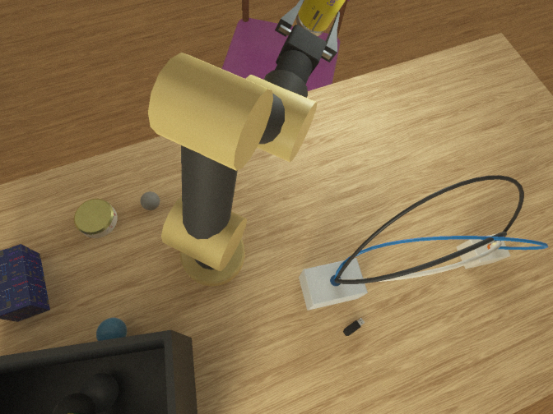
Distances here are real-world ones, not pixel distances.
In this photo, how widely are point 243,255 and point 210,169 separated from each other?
35.5 cm

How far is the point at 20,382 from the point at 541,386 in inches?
40.52

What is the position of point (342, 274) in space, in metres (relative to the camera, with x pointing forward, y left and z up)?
(0.758, -0.131, -0.134)

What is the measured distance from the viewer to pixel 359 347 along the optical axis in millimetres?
786

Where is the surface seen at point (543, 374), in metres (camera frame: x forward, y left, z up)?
(0.792, -0.543, -0.343)

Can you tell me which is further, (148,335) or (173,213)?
(173,213)

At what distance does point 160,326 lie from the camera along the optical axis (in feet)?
2.541

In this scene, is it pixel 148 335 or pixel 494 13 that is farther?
pixel 494 13

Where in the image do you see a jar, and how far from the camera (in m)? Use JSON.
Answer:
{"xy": [318, 14], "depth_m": 0.742}

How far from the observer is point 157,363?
29.35 inches

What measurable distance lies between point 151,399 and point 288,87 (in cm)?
62.9

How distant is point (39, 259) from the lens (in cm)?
79.8

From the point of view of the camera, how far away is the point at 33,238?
824mm

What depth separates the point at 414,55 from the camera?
7.196 feet

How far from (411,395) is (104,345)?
58.6 cm

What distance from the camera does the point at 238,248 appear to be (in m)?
0.812

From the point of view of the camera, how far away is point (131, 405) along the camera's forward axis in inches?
28.15

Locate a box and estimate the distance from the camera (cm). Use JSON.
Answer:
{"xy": [17, 283], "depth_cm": 71.3}

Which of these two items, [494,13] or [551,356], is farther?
[494,13]

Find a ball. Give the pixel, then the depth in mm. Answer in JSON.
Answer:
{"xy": [111, 329], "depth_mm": 714}
